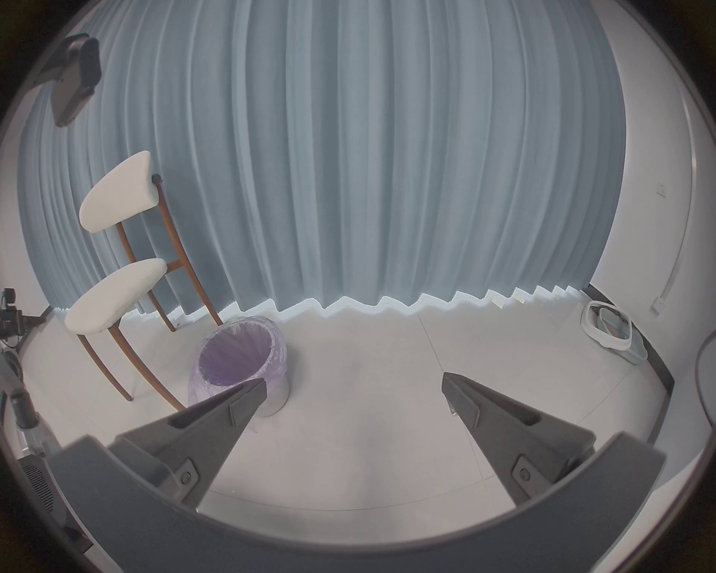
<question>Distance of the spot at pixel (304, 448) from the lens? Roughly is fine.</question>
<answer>Approx. 421 mm.</answer>
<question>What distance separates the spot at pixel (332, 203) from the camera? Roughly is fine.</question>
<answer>Approx. 664 mm.</answer>
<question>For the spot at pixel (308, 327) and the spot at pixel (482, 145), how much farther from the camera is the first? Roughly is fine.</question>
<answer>Approx. 293 mm.</answer>
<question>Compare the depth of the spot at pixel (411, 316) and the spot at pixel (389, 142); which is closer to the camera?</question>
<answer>The spot at pixel (389, 142).</answer>
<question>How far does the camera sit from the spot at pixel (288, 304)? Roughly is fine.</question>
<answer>Approx. 885 mm.</answer>
